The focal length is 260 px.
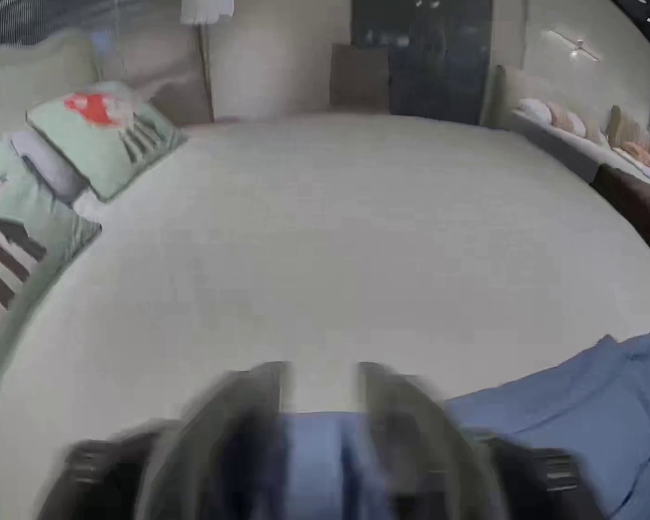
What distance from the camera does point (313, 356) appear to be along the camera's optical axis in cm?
23.4

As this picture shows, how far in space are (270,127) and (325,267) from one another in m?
0.700

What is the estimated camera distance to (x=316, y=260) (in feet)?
1.076

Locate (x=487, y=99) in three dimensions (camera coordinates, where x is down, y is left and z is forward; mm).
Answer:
(-1730, -1756, 2110)

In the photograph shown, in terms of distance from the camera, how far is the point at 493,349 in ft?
0.747

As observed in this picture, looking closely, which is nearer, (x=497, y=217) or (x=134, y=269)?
(x=134, y=269)

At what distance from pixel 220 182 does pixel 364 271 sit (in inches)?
14.42

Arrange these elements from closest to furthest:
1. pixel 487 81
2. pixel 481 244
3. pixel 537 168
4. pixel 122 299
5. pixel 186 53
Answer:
pixel 122 299
pixel 481 244
pixel 537 168
pixel 186 53
pixel 487 81

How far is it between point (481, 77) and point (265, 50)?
7.075ft

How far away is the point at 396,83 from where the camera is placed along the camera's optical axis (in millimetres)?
2066

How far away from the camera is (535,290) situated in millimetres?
280

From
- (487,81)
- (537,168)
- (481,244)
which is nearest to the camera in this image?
(481,244)

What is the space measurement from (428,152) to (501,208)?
28.1cm

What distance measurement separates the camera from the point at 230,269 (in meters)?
0.317

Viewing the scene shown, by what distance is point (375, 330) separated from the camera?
25.3cm

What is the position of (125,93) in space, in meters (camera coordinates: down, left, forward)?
(-0.539, 0.651, 0.567)

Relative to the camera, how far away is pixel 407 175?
1.676 feet

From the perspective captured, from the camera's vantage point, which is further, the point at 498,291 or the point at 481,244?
the point at 481,244

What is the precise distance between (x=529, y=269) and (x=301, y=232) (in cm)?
34.4

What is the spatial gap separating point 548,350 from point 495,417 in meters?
0.130

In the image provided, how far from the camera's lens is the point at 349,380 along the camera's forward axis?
0.215 metres

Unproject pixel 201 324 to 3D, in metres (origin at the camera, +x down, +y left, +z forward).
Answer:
(0.070, 0.133, 0.258)
